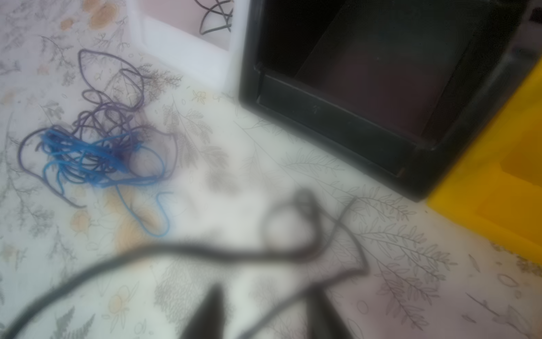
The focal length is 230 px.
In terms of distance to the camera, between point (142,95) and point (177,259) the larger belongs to point (142,95).
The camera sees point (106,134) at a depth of 20.8 centimeters.
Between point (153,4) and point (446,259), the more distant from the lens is point (153,4).
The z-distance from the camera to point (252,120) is 18.4 centimeters.
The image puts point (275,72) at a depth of 13.5 centimeters.
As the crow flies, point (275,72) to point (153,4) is 12.0 centimeters.
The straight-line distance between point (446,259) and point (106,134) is 27.3 centimeters.
